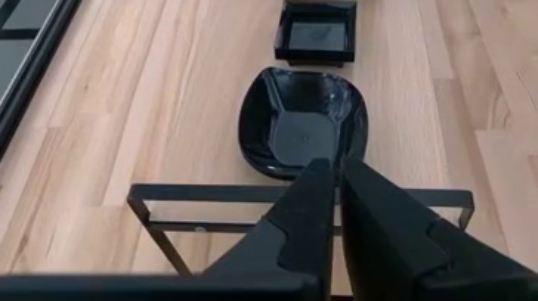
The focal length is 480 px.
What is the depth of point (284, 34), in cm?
38.2
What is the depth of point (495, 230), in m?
0.443
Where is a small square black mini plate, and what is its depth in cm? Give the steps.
Location: (315, 39)
Endpoints: (278, 32), (355, 34)
Size in the image = sqrt((355 - 278)^2 + (34 - 32)^2) = 77 px
Actual size: about 6.1 cm
Distance from the camera = focal length * actual size / size in the image = 480 * 6.1 / 77 = 38.0 cm
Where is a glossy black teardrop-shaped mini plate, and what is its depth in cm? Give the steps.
Location: (302, 117)
Endpoints: (239, 119), (367, 132)
Size in the image = sqrt((367 - 239)^2 + (132 - 119)^2) = 129 px
Actual size: about 8.5 cm
Distance from the camera = focal length * actual size / size in the image = 480 * 8.5 / 129 = 31.6 cm
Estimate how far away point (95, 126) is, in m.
0.555
